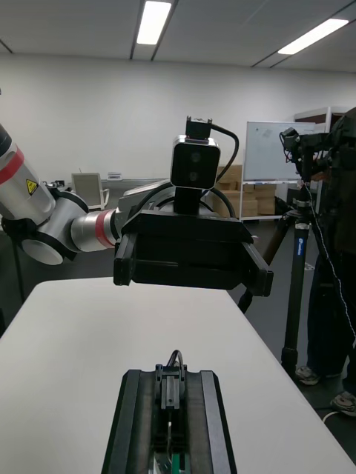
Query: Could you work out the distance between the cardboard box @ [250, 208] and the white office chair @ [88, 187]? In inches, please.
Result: Approx. 106.6 inches
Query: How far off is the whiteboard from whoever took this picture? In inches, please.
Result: Approx. 180.1 inches
